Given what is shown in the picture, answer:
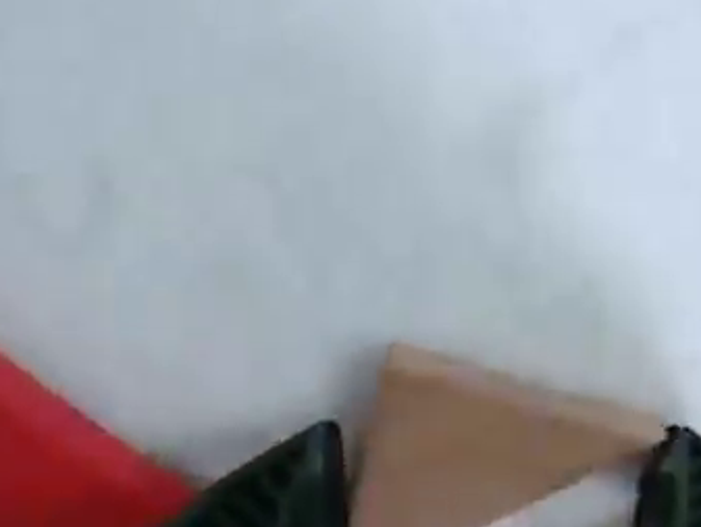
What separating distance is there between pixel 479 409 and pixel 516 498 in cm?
1.4

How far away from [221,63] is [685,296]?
65mm

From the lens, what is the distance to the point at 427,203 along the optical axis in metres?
0.120

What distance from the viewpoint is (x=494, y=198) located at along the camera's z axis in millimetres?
119

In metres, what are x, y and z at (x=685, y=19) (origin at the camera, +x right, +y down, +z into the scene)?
(0.039, -0.029, 0.111)

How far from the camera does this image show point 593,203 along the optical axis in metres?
0.117

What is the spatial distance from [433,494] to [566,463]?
18 mm

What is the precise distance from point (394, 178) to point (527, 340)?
0.027 meters

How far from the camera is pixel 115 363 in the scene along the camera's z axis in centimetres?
12.9

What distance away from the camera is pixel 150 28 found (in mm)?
119

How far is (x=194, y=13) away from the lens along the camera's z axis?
118 millimetres

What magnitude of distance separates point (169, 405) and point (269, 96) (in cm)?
4.4

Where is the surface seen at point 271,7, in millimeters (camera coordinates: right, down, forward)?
(-9, -31, 117)

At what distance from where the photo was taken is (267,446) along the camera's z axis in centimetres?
12.9

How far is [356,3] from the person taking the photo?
11.5 cm

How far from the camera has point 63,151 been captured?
12.4 cm

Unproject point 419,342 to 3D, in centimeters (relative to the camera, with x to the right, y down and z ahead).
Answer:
(0.9, 1.0, 12.4)

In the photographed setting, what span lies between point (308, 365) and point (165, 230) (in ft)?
0.085
